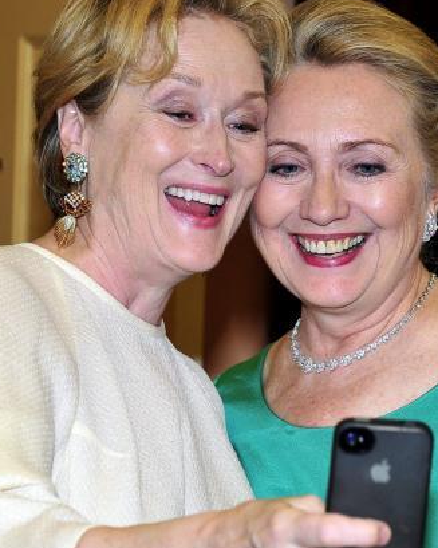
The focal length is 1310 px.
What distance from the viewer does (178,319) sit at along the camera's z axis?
9.77ft

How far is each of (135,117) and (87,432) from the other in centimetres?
43

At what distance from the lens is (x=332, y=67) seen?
6.23 feet

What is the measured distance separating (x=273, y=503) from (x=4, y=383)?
369 mm

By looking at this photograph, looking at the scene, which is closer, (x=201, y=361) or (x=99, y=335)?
(x=99, y=335)

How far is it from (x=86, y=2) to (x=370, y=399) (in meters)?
0.69

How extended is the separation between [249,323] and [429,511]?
1.47 m

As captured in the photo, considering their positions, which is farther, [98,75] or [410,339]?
[410,339]

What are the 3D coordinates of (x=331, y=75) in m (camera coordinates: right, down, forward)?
(0.16, -0.28, 1.89)

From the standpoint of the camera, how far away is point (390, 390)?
1.87 meters

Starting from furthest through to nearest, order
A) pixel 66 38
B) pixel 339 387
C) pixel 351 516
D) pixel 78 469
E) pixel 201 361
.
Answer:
pixel 201 361
pixel 339 387
pixel 66 38
pixel 78 469
pixel 351 516

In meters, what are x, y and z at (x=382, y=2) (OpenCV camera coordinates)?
(0.34, -0.57, 2.76)

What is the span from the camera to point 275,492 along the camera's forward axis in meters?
1.89

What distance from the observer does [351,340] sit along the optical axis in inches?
78.3

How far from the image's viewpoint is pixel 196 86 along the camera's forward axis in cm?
165

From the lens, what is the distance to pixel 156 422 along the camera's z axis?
1591mm

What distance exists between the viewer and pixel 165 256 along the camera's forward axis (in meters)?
1.68

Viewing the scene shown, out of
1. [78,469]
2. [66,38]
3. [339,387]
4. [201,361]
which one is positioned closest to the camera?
[78,469]

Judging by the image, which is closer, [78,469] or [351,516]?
[351,516]

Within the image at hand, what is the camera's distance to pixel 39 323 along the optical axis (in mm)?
1414

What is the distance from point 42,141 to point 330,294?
47cm

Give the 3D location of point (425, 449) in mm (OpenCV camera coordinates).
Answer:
(167, 142, 1059)

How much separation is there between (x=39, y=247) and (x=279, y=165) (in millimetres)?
433
